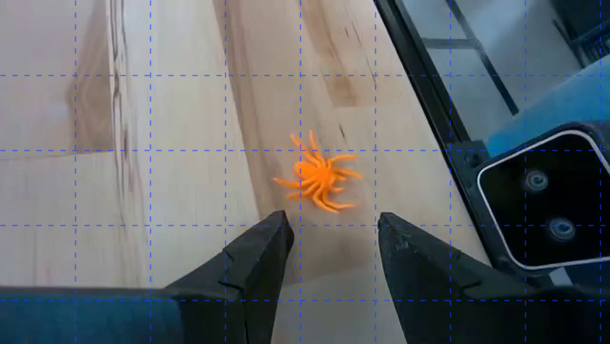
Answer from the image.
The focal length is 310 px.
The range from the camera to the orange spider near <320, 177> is 12.2 cm.
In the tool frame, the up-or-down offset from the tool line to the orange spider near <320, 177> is 1.3 cm up.
